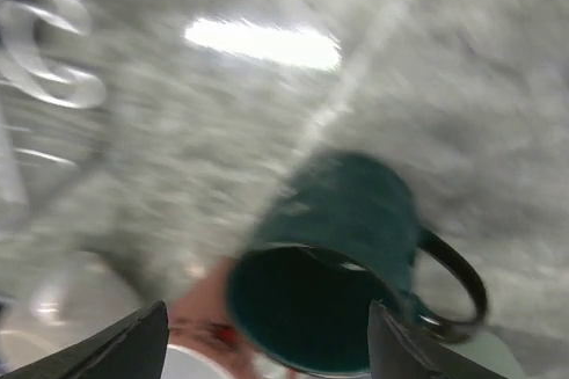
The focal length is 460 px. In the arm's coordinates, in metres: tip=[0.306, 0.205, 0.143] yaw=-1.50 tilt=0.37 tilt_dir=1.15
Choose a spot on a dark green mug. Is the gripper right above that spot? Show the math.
Dark green mug: at (333, 248)
Where the gripper would land: (311, 222)
Offset right in the image ≈ 0.012 m
Offset up in the image ≈ -0.002 m
Image right, in the arm's axes = (cos(yaw), sin(yaw)) = (cos(-1.50), sin(-1.50)) = (0.071, -0.997)
Image up, in the arm's axes = (-sin(yaw), cos(yaw)) = (0.997, 0.071)
Move = offset right × image right + offset up × image up = 0.012 × (0.071, -0.997) + (-0.002) × (0.997, 0.071) = (-0.001, -0.012) m
New position = tip + move = (0.306, 0.205) + (-0.001, -0.012) = (0.305, 0.193) m
Distance to move = √((-0.001)² + (-0.012)²) = 0.012 m
Lined up (within 0.02 m)? 0.012 < 0.02, so yes
